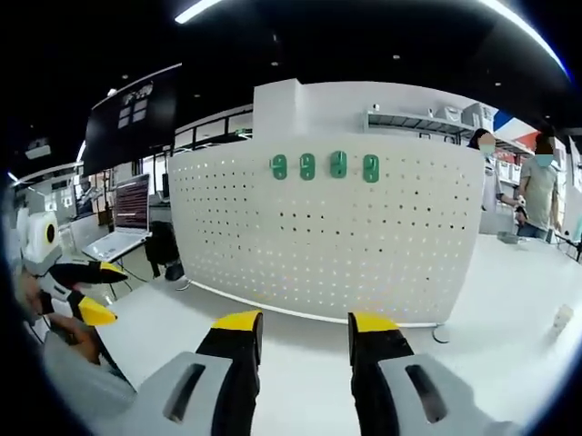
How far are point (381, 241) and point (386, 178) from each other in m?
0.105

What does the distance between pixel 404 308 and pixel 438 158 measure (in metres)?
0.290

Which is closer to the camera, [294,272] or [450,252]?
[450,252]

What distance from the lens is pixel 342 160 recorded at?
28.9cm

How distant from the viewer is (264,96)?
253.4 centimetres

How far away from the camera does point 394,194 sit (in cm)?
28.2

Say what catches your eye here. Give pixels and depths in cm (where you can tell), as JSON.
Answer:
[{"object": "pegboard plate", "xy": [364, 245], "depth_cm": 31.8}, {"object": "open laptop", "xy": [127, 218]}]

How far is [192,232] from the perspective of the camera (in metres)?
0.441

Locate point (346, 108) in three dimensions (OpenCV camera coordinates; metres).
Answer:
(0.657, -1.689, 2.420)

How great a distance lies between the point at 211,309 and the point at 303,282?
245 mm

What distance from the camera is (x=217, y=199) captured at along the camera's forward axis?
1.267 feet

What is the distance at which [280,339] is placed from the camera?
0.329 meters

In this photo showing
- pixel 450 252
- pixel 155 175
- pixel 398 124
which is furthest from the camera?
pixel 155 175

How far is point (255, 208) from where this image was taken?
36.2 cm

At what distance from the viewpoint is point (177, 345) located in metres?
0.268

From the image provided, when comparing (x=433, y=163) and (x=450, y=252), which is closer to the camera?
(x=433, y=163)

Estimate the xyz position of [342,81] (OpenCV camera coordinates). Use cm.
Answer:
(61.5, -217.8, 231.8)

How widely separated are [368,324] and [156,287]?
625mm
